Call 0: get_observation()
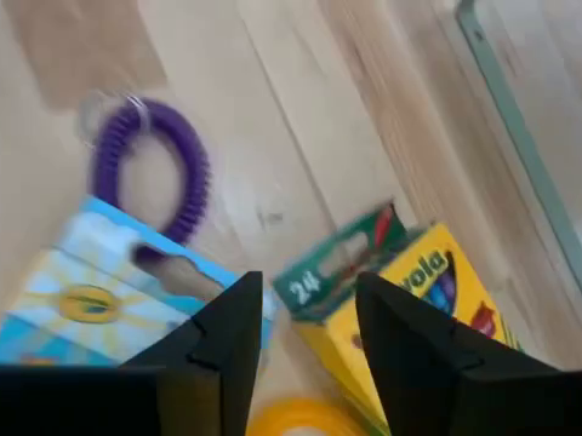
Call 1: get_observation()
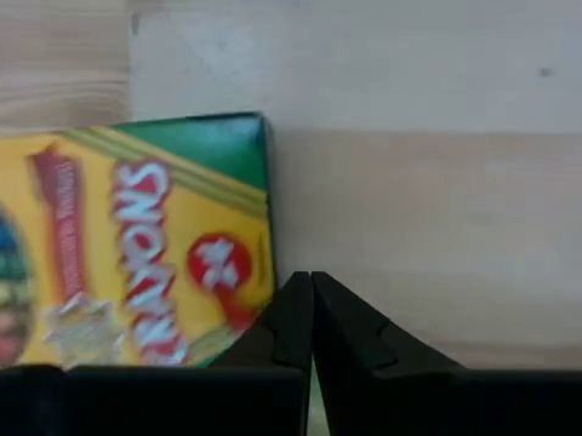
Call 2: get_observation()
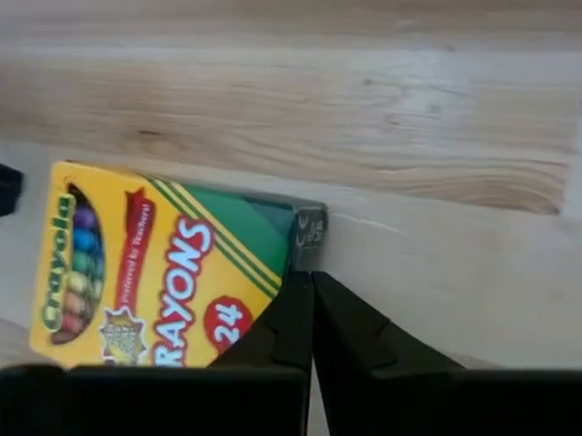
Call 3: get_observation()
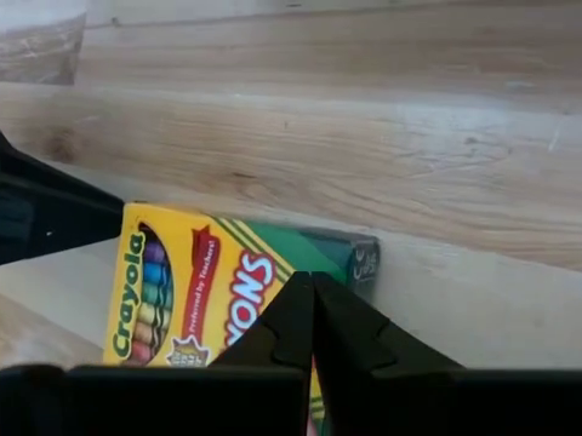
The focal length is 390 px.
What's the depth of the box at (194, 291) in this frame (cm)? About 13.9 cm
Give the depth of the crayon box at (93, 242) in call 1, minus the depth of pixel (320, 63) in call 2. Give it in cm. -3.7 cm
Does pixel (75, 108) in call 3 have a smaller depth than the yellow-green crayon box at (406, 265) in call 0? No
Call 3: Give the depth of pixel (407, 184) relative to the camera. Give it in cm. About 13.5 cm
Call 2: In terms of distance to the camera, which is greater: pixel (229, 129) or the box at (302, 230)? Pixel (229, 129)
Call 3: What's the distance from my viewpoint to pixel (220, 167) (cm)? About 16.8 cm
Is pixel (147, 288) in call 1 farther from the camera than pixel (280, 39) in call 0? No
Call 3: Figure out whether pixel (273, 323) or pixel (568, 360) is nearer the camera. Pixel (273, 323)
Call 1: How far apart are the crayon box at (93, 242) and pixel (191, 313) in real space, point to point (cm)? About 3.0 cm
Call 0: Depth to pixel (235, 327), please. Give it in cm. About 7.1 cm
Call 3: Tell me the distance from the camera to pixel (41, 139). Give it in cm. About 22.4 cm
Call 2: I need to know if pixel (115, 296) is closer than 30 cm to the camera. Yes
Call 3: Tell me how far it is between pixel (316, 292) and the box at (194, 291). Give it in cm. About 6.3 cm
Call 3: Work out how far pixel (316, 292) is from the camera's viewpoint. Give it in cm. About 9.1 cm
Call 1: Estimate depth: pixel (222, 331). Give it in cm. About 9.7 cm
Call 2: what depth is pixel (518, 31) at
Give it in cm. About 11.1 cm
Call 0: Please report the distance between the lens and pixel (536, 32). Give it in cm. About 26.9 cm
